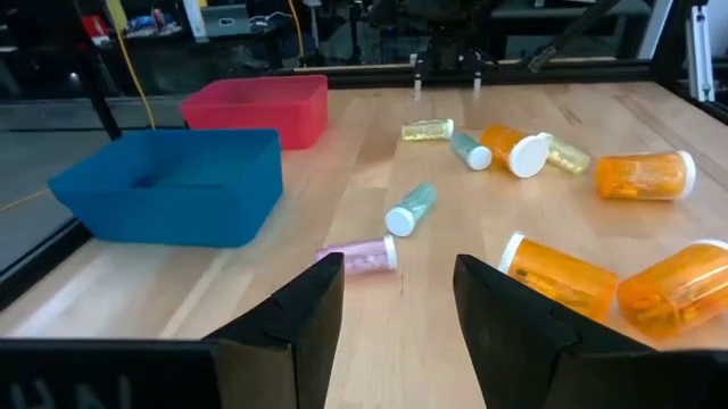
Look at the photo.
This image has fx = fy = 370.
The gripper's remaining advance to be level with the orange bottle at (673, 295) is 96 millimeters.
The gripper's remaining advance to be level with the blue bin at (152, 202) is 199 millimeters.
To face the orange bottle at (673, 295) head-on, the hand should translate 177 millimeters right and 71 millimeters down.
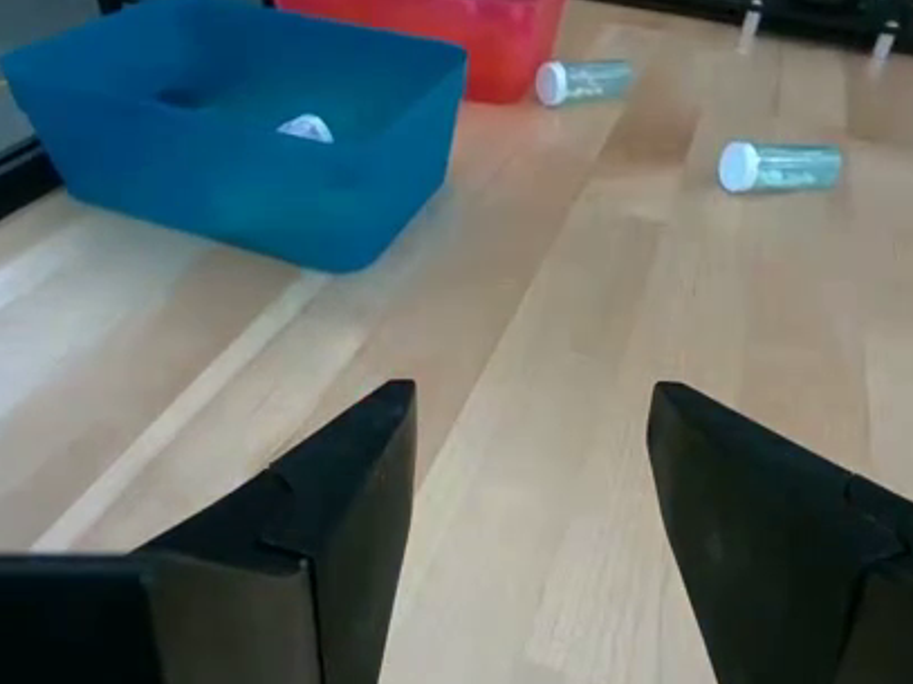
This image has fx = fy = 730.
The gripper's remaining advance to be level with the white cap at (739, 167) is 295 millimeters.
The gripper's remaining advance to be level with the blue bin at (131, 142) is 219 millimeters.
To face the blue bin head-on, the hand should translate 157 millimeters left and 11 millimeters up.
